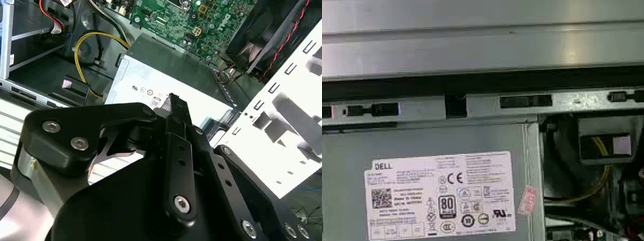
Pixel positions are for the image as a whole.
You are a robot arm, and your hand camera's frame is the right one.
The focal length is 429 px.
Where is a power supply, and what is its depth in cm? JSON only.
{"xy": [422, 202], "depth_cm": 22.4}
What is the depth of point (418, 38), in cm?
38.4
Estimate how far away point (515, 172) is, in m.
0.225
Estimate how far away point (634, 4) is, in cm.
39.0
